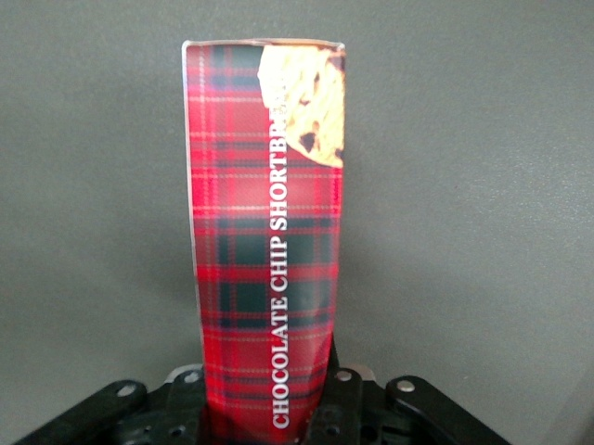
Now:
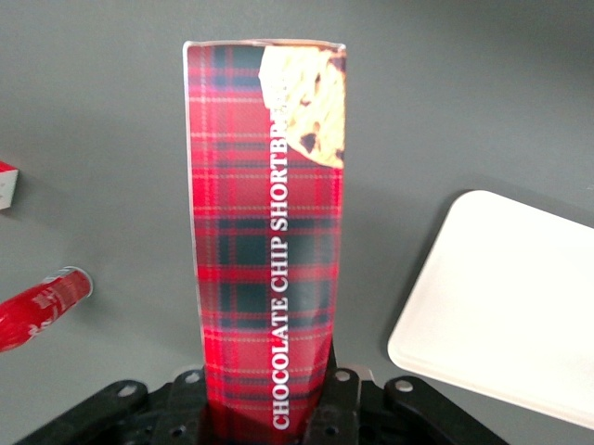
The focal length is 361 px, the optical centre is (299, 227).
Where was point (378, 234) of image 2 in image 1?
[514, 370]
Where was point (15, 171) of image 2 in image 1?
out of view
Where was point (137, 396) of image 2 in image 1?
on the gripper
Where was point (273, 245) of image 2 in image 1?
moved
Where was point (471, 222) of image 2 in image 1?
out of view
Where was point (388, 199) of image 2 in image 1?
[551, 296]
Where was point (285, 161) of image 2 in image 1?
moved
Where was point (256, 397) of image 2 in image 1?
moved
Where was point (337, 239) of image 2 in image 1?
moved
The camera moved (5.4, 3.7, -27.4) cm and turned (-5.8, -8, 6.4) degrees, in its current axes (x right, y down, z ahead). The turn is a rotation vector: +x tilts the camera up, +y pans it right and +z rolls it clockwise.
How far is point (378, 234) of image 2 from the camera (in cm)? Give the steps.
Same point in image 1: (514, 370)
Lens distortion: small
Without the rotation = (514, 370) rotated by (5.8, 8, -6.4) degrees = (594, 312)
Shift in x = 594 - 378 = 216 px
Pixels from centre = 594 - 299 = 295 px
Depth = (focal length * move right - pixels from centre * move ahead) / shift = (361 * 5.4 - 295 * (-27.4)) / 216 = (1949.4 - (-8083)) / 216 = 10032.4 / 216 = 46.4 cm
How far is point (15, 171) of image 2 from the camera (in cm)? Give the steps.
Same point in image 1: out of view, so can't triangulate
Estimated depth: about 45.7 cm
